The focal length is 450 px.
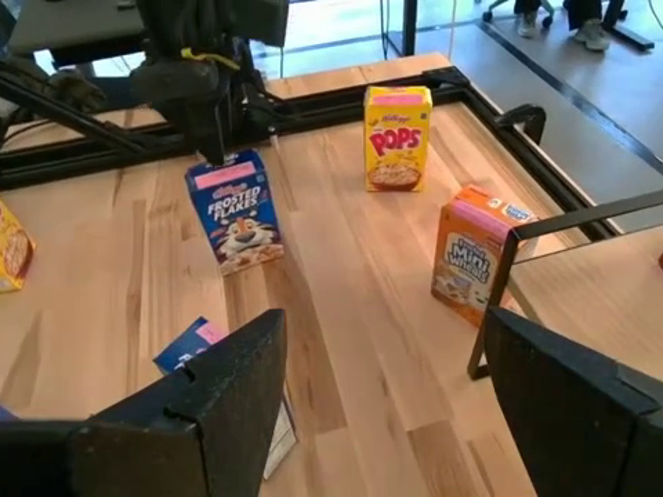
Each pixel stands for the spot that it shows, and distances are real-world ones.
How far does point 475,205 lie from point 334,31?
3069 millimetres

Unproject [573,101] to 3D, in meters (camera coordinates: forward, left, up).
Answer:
(2.316, -1.287, 0.781)

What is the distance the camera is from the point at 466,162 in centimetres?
61.0

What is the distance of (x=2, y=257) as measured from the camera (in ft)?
1.603

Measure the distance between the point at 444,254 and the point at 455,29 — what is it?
3098 millimetres

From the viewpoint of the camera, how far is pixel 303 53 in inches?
113.41

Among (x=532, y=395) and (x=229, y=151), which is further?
(x=229, y=151)

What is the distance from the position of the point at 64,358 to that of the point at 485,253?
40.9 centimetres

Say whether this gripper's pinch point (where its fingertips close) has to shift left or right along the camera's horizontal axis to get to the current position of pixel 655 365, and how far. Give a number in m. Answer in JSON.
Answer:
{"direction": "right", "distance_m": 0.162}

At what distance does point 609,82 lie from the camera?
2.423 m

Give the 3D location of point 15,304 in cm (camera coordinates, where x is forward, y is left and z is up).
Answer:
(49.5, 34.2, -6.1)

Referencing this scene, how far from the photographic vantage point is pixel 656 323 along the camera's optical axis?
0.253m

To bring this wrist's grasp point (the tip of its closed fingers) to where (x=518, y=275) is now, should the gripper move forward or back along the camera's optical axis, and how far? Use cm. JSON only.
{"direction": "forward", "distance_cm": 17.6}

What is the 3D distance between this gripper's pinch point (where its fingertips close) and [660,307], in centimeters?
23.8

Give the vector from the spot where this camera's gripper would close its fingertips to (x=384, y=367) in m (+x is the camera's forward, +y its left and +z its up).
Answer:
(0.300, -0.034, -0.091)

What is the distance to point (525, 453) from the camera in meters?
0.085

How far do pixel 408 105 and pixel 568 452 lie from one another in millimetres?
468

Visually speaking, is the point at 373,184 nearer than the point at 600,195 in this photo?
Yes

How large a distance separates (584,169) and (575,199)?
5.443 feet

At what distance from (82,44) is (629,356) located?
1004 mm

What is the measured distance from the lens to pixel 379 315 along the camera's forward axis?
44.9 cm

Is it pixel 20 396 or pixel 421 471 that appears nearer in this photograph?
pixel 421 471

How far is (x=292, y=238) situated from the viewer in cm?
53.5

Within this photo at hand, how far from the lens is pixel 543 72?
100.24 inches

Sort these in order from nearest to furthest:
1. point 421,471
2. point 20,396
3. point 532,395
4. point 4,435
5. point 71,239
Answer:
point 4,435 < point 532,395 < point 421,471 < point 20,396 < point 71,239

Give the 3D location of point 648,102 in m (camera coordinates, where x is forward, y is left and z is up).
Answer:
(2.255, -1.654, 0.761)

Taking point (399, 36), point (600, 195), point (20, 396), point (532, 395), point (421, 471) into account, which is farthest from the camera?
point (399, 36)
